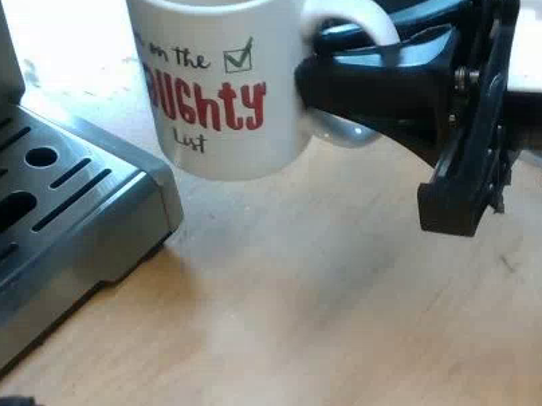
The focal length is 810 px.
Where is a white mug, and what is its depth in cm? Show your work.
Location: (252, 19)
Edges: (142, 65), (380, 9)
Size in the image = √((380 - 142)² + (65 - 9)²) = 244 px
Real size ≈ 10.2 cm
Depth = focal length × real size / size in the image = 810 × 10.2 / 244 = 33.9 cm
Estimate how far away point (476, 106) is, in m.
0.303
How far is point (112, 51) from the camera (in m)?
0.675
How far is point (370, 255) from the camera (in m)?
0.550
